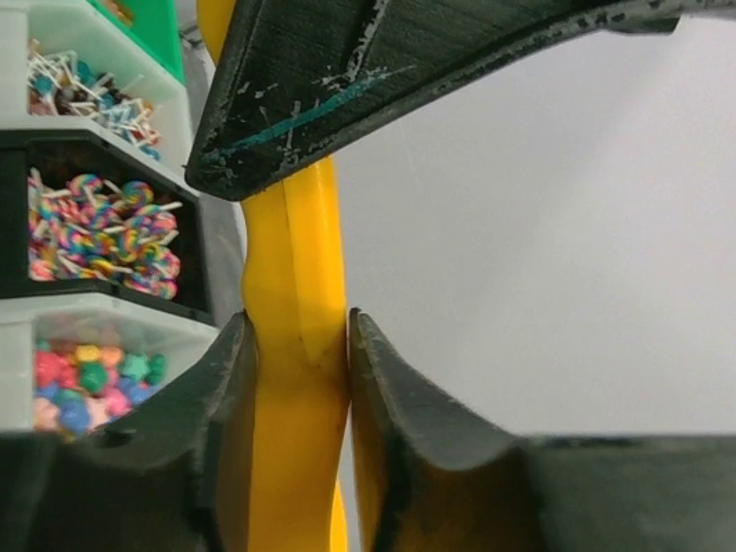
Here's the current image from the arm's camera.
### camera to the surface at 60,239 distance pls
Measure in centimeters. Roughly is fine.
42 cm

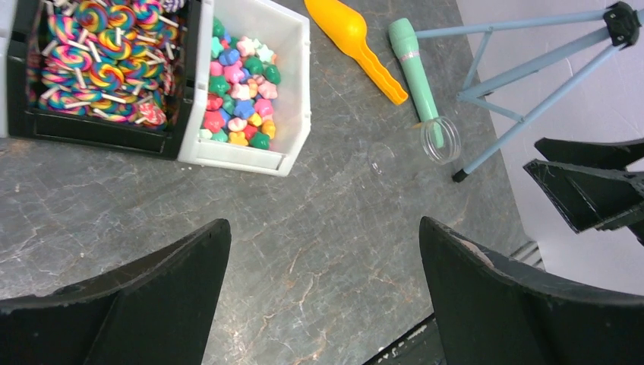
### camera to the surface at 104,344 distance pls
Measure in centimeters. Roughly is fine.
7 cm

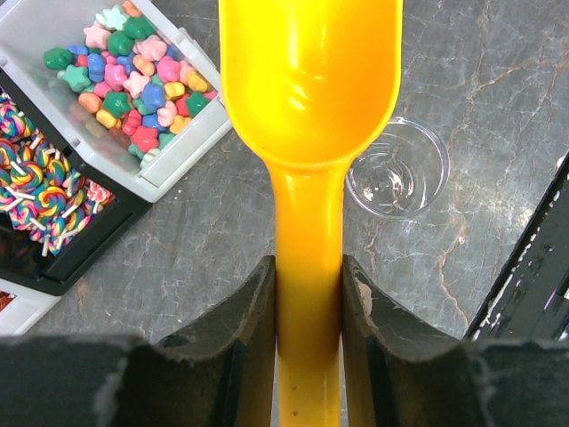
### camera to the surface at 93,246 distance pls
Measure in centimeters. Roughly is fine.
35 cm

